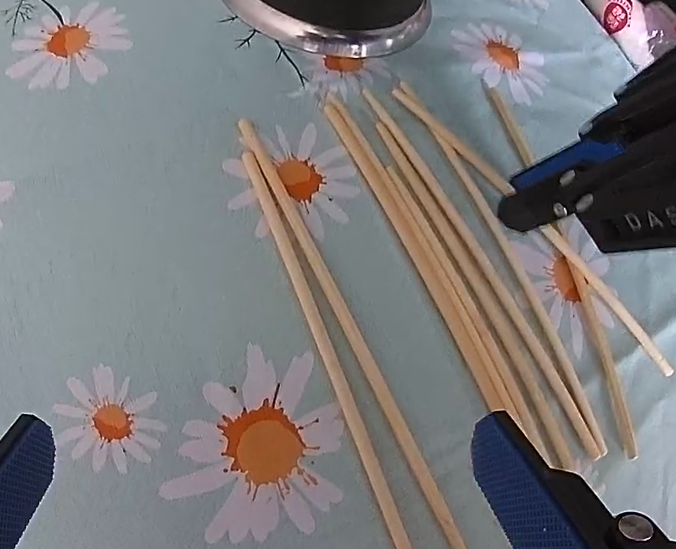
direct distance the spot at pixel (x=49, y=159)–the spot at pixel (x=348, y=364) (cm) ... 14.5
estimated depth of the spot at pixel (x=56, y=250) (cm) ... 17.3
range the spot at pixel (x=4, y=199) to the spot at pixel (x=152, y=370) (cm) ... 9.4
